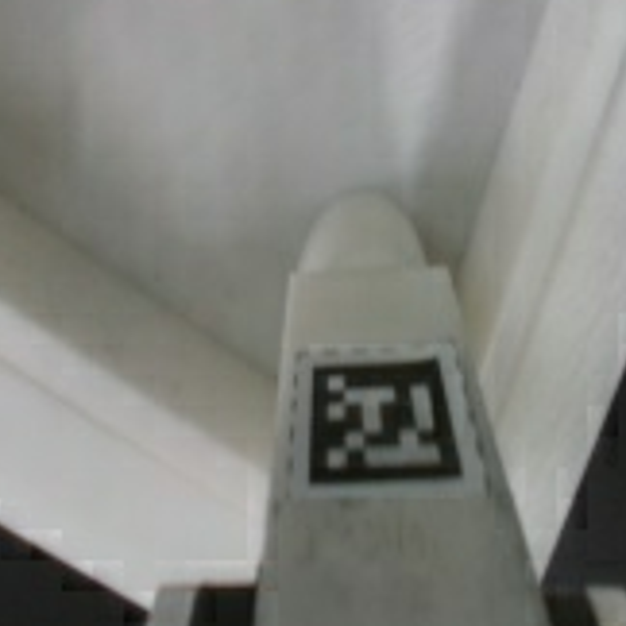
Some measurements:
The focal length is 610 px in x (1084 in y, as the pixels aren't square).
If I'm looking through this camera, how far away is pixel <86, 79>?
Options: 7.2 cm | 3.7 cm | 13.8 cm | 26.5 cm
13.8 cm
Distance of pixel <280, 148> from the lens?
Options: 6.6 cm | 14.1 cm
14.1 cm
Please compute the straight-line distance between pixel <183, 484> and pixel <426, 303>.
Options: 3.0 cm | 5.9 cm
5.9 cm
I'd like the distance from the camera to pixel <237, 341>.
Options: 15.2 cm | 10.7 cm
15.2 cm
How far into the scene is pixel <32, 214>, counting from the camera?
Options: 14.5 cm | 9.5 cm
14.5 cm
